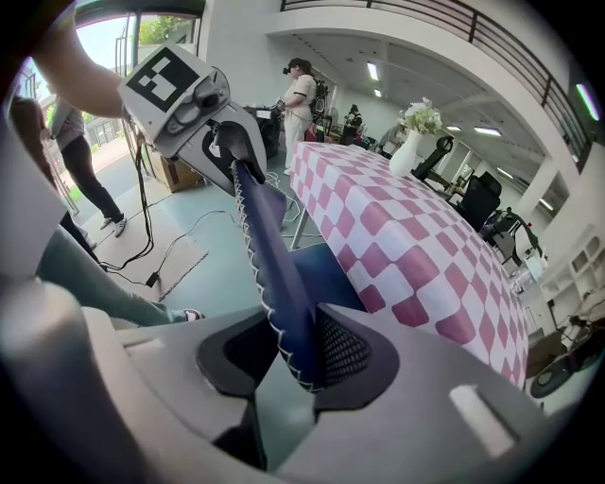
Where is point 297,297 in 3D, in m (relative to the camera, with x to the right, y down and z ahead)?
(-0.003, 0.047, 0.104)

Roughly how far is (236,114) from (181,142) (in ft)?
0.245

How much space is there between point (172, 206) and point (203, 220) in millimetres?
505

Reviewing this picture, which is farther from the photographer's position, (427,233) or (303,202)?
(303,202)

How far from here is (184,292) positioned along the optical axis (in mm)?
727

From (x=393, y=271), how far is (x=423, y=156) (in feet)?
21.182

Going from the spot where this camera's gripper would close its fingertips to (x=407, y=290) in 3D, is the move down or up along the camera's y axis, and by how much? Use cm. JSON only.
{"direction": "down", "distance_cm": 5.8}

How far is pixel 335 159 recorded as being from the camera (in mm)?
486

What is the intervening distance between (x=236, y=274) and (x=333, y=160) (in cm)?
87.0

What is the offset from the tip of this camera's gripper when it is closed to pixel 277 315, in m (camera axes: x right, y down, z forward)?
(-0.009, 0.000, -0.019)

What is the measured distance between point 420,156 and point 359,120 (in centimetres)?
279.1

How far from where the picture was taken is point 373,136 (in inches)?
168.52

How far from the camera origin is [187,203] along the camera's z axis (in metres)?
1.244

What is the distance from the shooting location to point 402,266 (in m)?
0.250

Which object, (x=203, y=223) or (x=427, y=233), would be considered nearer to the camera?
(x=427, y=233)

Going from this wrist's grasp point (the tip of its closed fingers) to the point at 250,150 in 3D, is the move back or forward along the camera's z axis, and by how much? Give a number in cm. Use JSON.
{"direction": "forward", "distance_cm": 5.6}

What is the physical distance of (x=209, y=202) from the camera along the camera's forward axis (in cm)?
130.9

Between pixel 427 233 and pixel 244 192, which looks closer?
pixel 244 192

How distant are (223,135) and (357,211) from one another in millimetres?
325

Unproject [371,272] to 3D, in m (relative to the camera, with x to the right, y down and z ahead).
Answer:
(0.181, 0.093, 0.335)

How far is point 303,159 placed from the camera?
1.877ft

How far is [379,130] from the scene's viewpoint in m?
4.082

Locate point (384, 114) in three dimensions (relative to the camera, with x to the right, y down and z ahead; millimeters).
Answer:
(2875, -4204, 3589)

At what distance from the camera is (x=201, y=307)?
2.297 ft

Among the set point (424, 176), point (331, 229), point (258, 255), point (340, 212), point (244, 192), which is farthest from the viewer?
point (424, 176)

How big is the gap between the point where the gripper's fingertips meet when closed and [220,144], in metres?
0.233

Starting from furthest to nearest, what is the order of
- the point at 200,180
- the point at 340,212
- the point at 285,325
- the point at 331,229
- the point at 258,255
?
the point at 200,180 → the point at 331,229 → the point at 340,212 → the point at 258,255 → the point at 285,325
